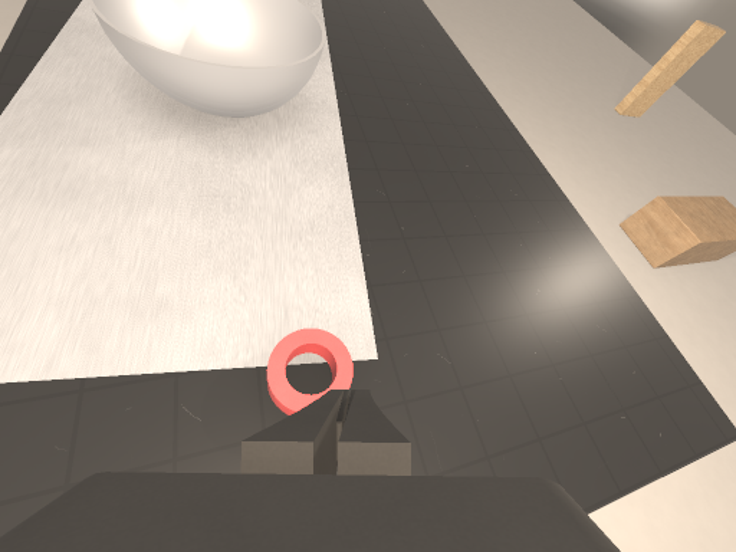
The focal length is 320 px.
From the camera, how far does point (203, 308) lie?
0.726ft

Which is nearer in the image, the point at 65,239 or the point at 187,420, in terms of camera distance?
the point at 187,420

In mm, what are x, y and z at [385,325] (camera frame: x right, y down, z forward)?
(14, 38, 251)

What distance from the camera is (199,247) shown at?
0.24 meters

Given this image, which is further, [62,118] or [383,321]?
[62,118]

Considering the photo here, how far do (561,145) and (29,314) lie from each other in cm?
247.8

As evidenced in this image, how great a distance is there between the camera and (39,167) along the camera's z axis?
0.24 meters

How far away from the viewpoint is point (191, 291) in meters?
0.23

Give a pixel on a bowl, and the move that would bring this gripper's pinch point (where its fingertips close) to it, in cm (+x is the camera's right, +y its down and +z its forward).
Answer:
(222, 43), offset (-15.7, -31.8, 22.4)

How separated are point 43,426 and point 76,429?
0.01 m

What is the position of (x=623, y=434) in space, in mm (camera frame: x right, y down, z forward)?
(201, 125, 255)

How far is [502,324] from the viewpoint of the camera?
0.28 meters

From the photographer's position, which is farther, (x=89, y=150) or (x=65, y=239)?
(x=89, y=150)

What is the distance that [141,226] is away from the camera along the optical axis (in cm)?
24.1

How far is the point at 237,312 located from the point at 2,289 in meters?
0.14

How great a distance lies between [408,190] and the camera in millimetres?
343

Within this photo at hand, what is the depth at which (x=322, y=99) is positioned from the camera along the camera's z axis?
1.278 ft

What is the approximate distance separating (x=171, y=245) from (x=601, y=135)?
9.467ft
